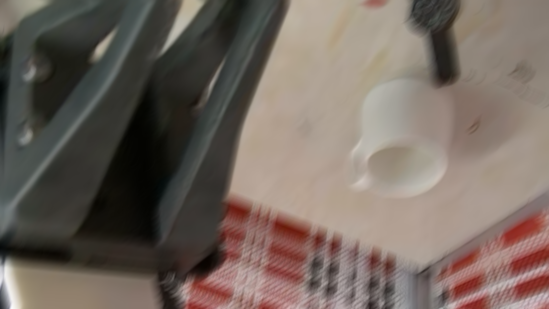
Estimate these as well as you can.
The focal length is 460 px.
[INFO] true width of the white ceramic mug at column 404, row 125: 9.0 cm.
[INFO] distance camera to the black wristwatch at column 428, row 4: 41.7 cm.
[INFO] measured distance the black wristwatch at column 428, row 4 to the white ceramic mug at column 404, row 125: 10.3 cm.
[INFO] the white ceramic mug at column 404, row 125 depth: 45.1 cm.
